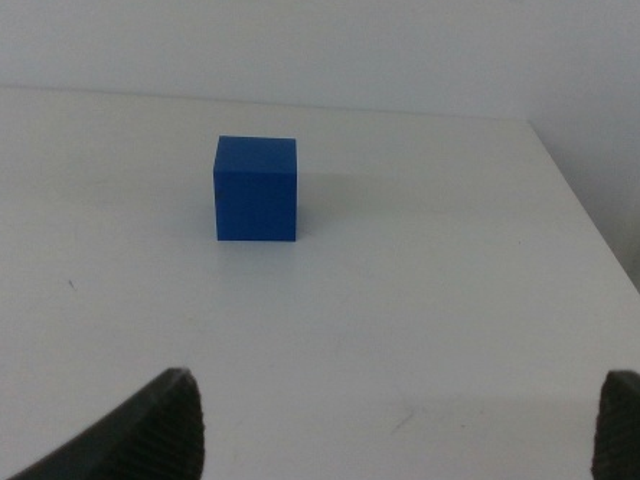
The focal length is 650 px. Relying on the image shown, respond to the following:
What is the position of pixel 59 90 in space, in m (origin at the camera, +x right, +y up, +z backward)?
(-0.250, 0.145, -0.649)

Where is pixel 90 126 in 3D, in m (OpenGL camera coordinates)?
(-0.200, 0.099, -0.583)

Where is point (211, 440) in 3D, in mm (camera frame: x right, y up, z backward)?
(-48, -88, -290)

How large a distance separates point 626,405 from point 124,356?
0.275 m

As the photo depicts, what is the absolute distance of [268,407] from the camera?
30.8 cm

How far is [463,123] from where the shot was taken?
2.134ft

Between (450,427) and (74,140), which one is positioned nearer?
(450,427)

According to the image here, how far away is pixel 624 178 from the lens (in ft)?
2.252

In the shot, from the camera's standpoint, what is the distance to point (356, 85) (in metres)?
0.638

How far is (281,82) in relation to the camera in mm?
637

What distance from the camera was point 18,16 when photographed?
2.003 ft

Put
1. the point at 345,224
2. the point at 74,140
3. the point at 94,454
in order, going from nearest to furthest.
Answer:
the point at 94,454, the point at 345,224, the point at 74,140

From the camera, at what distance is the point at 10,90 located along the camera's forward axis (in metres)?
0.646

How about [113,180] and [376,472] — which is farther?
[113,180]

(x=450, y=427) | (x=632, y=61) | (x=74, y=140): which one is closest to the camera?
(x=450, y=427)

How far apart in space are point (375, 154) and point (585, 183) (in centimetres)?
26.9

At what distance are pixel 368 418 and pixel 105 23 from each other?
470 mm

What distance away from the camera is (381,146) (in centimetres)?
58.5

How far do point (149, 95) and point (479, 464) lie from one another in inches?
19.59

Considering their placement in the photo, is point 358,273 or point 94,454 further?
point 358,273

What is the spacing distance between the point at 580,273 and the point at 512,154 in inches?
7.67

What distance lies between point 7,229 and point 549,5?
490 millimetres

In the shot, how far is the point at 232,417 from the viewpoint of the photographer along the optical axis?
302 millimetres
